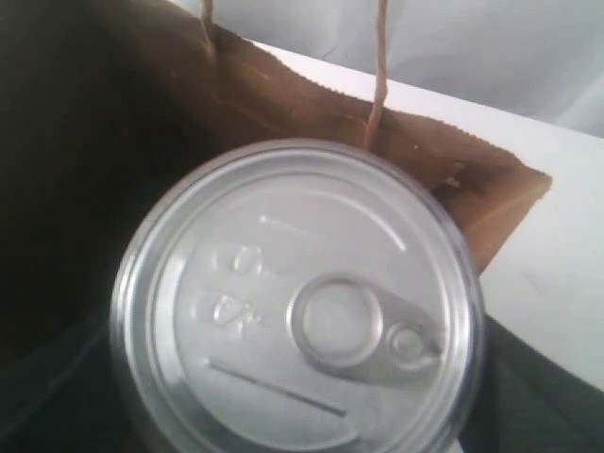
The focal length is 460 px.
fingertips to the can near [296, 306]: 18mm
